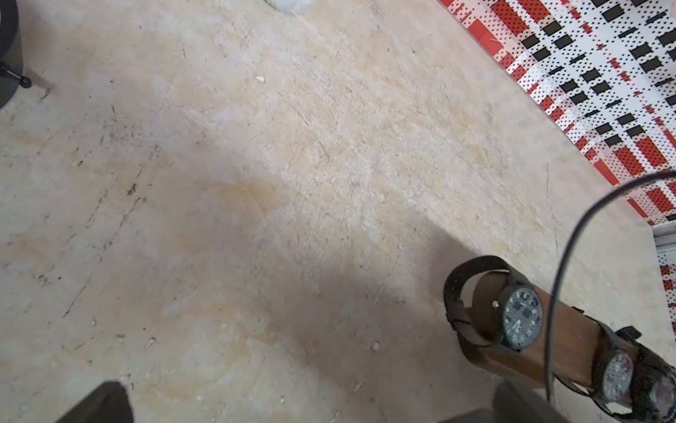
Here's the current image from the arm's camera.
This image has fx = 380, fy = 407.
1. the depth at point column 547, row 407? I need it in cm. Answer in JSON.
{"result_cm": 8.7}
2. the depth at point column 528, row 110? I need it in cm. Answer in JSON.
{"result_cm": 61.7}
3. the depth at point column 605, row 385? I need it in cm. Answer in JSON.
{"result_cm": 33.4}
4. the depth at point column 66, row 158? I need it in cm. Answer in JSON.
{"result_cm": 20.7}
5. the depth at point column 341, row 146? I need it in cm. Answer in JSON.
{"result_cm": 34.6}
